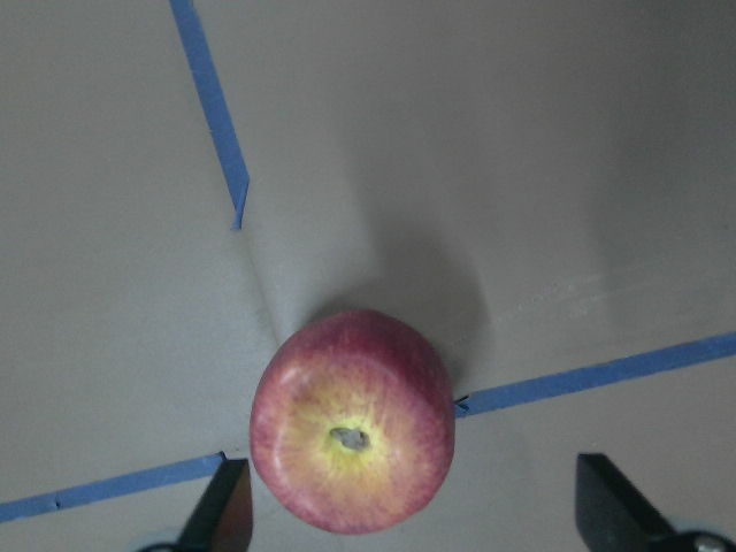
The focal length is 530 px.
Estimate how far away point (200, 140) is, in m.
0.216
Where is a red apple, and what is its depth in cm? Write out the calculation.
Position in the image: (353, 416)
Endpoints: (251, 422), (453, 422)
Size in the image = 453 - 251 = 202 px
True size ≈ 6.8 cm
Distance from the camera = focal length * true size / size in the image = 530 * 6.8 / 202 = 17.8 cm
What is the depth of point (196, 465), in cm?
24.3
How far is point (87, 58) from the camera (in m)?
0.214
